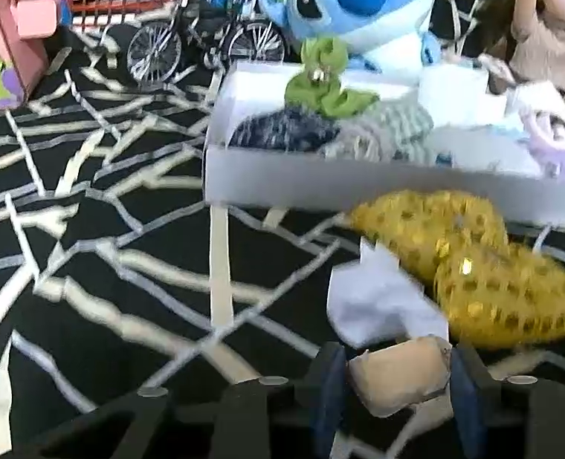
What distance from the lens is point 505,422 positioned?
0.296ft

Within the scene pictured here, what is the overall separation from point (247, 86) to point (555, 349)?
1.211 ft

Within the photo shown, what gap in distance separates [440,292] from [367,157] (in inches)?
4.71

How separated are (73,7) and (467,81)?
0.42 m

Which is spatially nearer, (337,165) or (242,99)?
(337,165)

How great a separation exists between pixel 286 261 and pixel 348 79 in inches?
11.00

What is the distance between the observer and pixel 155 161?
0.36 meters

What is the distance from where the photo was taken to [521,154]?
34.0 cm

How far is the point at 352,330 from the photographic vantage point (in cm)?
21.9

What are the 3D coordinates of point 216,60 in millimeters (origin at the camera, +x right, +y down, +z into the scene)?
(-72, -172, 553)

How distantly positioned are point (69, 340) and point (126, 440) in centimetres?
14.5

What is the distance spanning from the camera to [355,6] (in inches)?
18.43

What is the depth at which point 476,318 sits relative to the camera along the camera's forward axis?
200 millimetres

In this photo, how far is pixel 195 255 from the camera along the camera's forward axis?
277 millimetres

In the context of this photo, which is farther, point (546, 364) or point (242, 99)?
point (242, 99)

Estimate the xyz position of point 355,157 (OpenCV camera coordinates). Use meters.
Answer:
(0.042, -0.042, 0.320)

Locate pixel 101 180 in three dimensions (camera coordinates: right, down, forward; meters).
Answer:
(-0.114, -0.030, 0.335)

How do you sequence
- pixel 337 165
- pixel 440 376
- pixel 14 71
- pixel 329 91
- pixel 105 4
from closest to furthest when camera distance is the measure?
pixel 440 376 < pixel 337 165 < pixel 329 91 < pixel 14 71 < pixel 105 4

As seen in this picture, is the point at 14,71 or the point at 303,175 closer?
the point at 303,175

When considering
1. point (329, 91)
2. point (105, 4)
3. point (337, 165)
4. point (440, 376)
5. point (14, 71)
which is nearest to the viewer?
point (440, 376)

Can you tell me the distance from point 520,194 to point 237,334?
199 millimetres

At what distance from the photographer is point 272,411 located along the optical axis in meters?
0.10

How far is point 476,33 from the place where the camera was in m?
0.60
